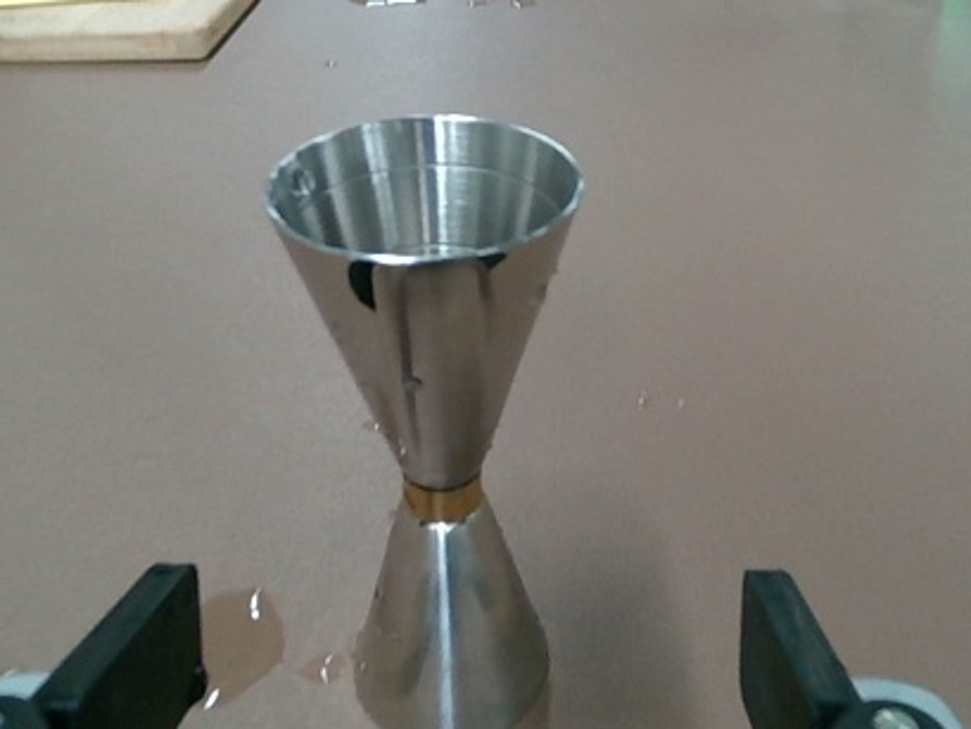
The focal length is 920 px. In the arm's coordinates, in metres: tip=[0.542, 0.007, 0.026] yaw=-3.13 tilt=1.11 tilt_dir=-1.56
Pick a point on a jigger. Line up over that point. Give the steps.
Jigger: at (421, 226)
Where the gripper would land: (475, 585)
Gap right in the picture: about -0.008 m
Gap up in the picture: about 0.028 m
Picture right, in the arm's axes = (cos(yaw), sin(yaw)) = (cos(-3.13), sin(-3.13)) = (-1.000, -0.012)
Picture up, in the arm's axes = (-sin(yaw), cos(yaw)) = (0.012, -1.000)
Move = gap right * picture right + gap up * picture up = -0.008 * (-1.000, -0.012) + 0.028 * (0.012, -1.000) = (0.008, -0.028) m
Goal = tip + move = (0.542, 0.007) + (0.008, -0.028) = (0.550, -0.021) m
Distance to move = sqrt(0.008^2 + (-0.028)^2) = 0.029 m
Lined up already (within 0.02 m)? 0.029 >= 0.02, so no
